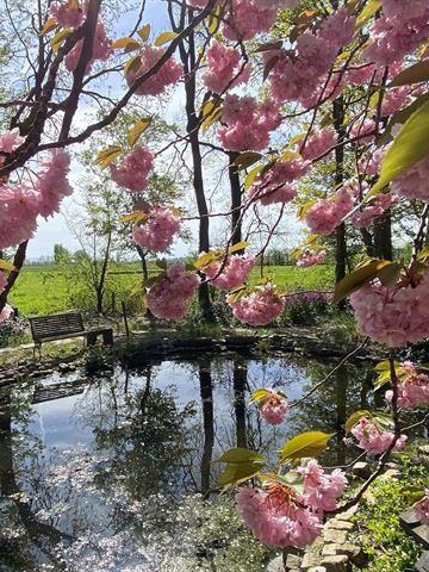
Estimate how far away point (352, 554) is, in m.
3.11
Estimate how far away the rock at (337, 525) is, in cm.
344.1
